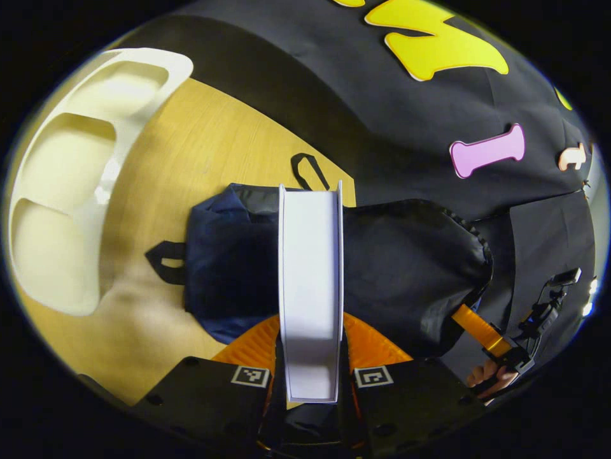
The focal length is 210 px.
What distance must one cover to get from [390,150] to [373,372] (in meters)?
0.56

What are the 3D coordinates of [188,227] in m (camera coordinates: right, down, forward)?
(-0.157, -0.004, 0.239)

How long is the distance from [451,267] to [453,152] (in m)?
0.42

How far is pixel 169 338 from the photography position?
0.619 feet

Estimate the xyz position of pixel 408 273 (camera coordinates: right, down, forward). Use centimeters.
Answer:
(11.6, 5.6, 20.3)

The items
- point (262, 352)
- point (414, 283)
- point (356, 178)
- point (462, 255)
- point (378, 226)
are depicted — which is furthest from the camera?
point (356, 178)

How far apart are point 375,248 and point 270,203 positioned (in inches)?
6.72

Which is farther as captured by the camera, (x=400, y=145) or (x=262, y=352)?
(x=400, y=145)

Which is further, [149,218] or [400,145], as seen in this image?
[400,145]

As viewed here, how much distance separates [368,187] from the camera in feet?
2.26

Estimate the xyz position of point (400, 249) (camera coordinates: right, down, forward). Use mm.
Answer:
(109, 26, 214)

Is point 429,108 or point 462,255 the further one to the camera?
point 429,108

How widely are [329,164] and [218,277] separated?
473mm

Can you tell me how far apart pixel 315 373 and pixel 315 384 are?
0.53 inches

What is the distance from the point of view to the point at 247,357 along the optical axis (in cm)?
8.0

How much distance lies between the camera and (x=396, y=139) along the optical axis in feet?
1.42

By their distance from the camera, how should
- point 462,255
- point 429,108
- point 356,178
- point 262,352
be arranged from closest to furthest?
point 262,352
point 462,255
point 429,108
point 356,178

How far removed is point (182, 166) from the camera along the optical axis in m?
0.25

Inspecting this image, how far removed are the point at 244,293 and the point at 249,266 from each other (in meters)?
0.04

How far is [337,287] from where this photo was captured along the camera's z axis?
0.12 m

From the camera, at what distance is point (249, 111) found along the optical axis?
364 millimetres

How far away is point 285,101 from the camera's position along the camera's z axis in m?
0.36

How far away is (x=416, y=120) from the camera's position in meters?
0.36
